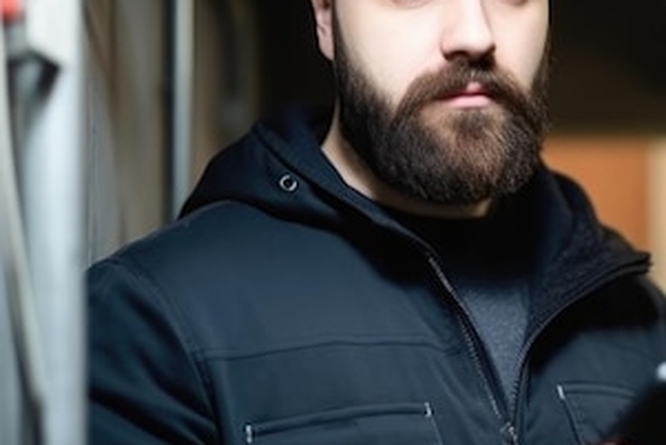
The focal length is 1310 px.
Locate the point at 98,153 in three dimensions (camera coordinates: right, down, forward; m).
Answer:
(-0.28, -0.08, 1.59)

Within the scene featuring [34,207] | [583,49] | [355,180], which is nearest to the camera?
[34,207]

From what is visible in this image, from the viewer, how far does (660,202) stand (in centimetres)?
842

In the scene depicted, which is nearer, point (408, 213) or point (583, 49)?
point (408, 213)

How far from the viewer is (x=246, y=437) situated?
121 cm

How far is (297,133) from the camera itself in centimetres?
143

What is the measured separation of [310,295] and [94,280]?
0.21m

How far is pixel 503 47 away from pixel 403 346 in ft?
1.05

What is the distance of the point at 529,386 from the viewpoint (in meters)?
1.33

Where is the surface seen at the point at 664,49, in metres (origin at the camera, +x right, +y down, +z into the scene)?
(1.68, -0.87, 6.53)

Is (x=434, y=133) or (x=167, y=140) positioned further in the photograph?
(x=167, y=140)

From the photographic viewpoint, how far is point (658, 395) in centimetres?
83

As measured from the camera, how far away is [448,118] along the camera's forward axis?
1.31m

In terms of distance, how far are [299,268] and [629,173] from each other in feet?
25.3

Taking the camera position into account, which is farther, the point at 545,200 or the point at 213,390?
the point at 545,200

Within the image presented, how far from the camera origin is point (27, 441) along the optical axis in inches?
37.5

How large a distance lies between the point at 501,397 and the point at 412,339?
0.10 m

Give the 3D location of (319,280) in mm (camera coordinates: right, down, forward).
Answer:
(-13, 58, 1326)

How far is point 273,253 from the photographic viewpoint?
1.35m

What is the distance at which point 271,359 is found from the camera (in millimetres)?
1249

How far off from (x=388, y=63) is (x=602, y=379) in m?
0.41

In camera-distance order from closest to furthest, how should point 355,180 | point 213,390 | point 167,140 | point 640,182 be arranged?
point 213,390
point 355,180
point 167,140
point 640,182

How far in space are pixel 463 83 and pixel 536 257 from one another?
24cm
